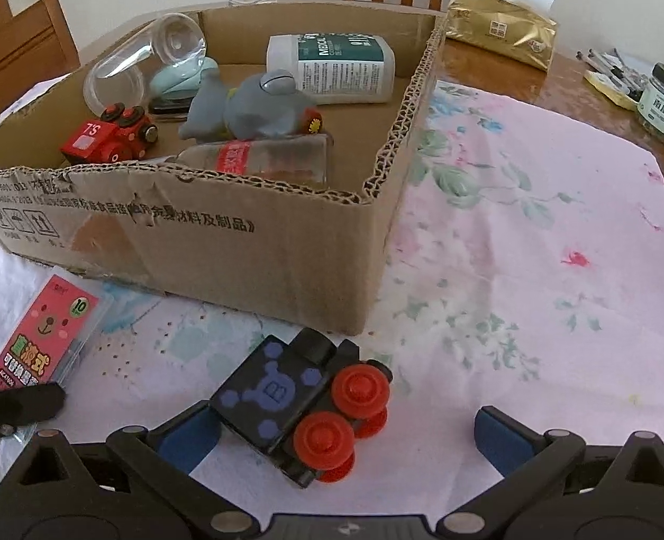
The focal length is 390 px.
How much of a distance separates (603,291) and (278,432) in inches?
7.29

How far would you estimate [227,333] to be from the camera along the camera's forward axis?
0.554 feet

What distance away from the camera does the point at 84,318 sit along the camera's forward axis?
0.164 meters

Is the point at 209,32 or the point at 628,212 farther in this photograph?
the point at 209,32

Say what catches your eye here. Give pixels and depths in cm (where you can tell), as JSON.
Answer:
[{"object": "black toy train", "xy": [304, 404], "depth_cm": 11.4}, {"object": "white bottle", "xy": [330, 68], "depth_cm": 22.9}, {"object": "cardboard box", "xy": [256, 240], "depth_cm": 12.4}, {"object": "red toy train", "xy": [108, 136], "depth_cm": 20.3}, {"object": "clear cup", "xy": [140, 60]}, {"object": "grey toy", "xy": [251, 107], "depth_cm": 17.2}]

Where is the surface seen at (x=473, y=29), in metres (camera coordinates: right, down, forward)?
(0.159, -0.287, 0.378)

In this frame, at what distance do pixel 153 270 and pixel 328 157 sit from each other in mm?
88

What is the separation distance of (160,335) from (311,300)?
0.260 ft

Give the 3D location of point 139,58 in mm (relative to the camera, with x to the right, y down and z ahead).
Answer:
(-130, -147, 217)

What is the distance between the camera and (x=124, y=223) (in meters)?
0.137

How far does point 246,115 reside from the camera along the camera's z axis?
6.83 inches

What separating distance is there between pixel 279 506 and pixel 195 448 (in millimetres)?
44

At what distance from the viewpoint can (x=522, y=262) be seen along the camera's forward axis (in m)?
0.192

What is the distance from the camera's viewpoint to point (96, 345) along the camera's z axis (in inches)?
6.55

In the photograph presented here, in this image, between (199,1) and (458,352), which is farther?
(199,1)

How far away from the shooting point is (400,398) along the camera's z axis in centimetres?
14.9

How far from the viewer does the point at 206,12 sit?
0.288 m
